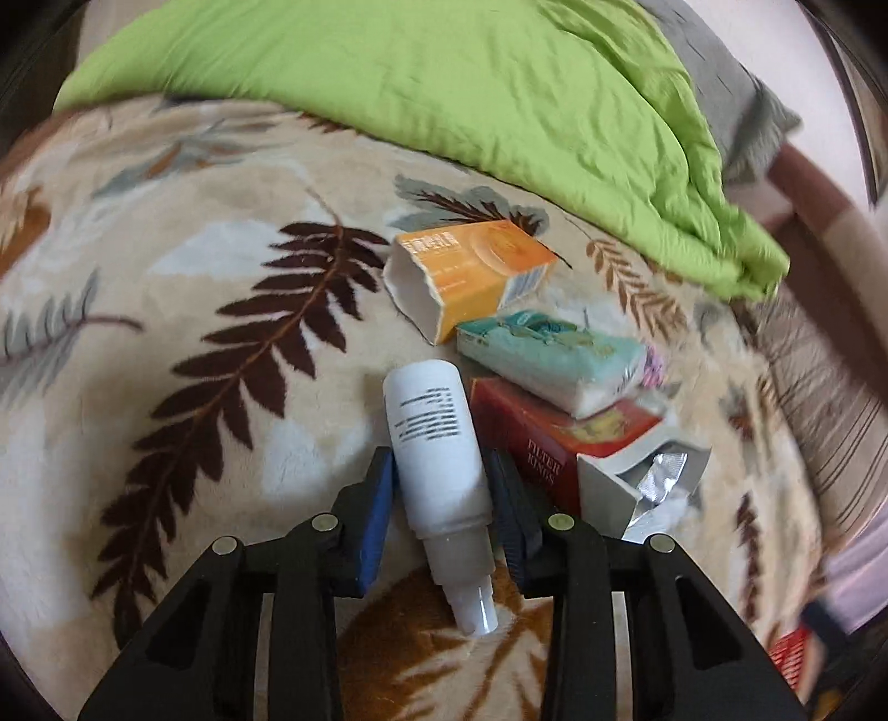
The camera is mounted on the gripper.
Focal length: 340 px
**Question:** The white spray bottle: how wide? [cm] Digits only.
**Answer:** 2.7

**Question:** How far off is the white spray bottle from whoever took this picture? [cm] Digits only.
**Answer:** 10.3

